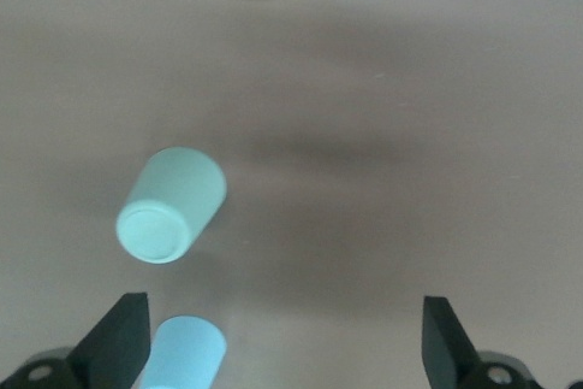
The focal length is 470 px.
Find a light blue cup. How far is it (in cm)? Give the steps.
Location: (178, 192)
Opposite edges: (139, 258), (201, 153)
Apparent size = sqrt((201 - 139)^2 + (258 - 153)^2) = 122 px
Real size ≈ 10.0 cm
Distance = focal length * real size / apparent size = 470 * 10.0 / 122 = 38.5 cm
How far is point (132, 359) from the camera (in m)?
0.138
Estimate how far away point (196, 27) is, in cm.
37.3
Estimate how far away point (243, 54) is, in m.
0.381
